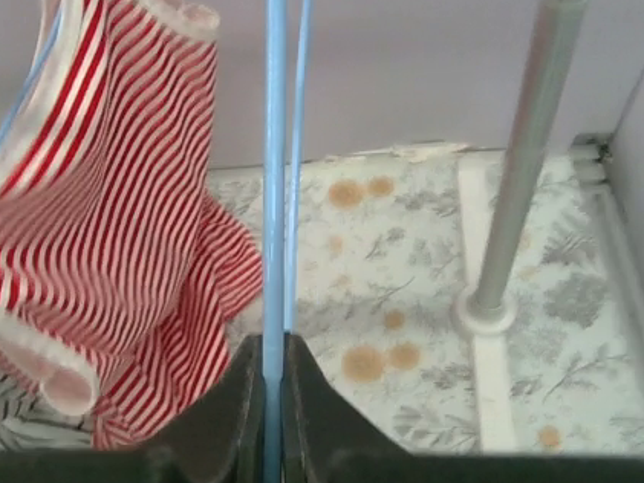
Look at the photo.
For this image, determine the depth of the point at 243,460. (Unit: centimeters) The depth is 7.3 cm.
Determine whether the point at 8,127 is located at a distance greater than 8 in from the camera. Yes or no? yes
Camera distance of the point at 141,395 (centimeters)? It's 47.0 cm away.
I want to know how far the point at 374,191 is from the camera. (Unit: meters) That's 0.671 m.
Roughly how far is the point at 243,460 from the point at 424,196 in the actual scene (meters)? About 0.607 m.
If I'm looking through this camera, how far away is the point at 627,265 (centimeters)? I'd say 61.7 cm.
